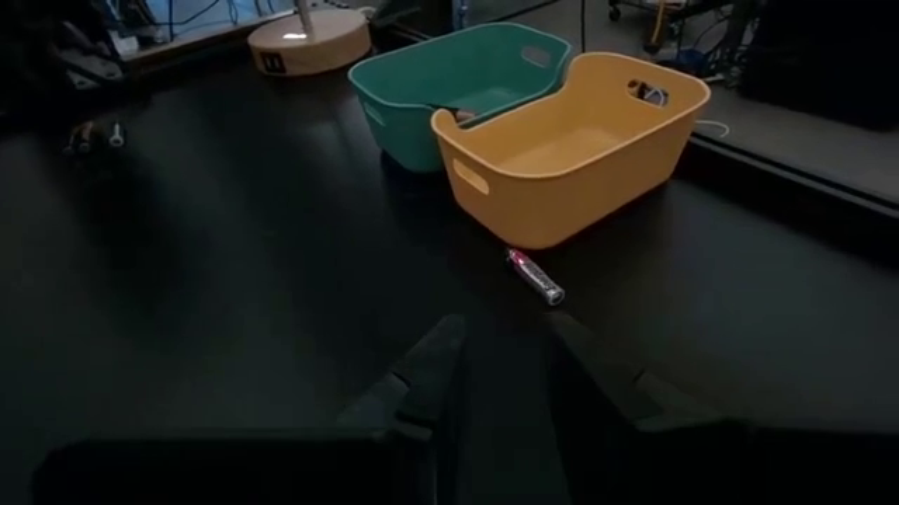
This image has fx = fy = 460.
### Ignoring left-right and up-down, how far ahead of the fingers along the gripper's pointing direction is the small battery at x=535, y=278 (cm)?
Looks like 12.5 centimeters.

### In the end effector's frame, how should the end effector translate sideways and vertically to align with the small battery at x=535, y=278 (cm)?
You'd move 3.3 centimeters right and 4.1 centimeters down.

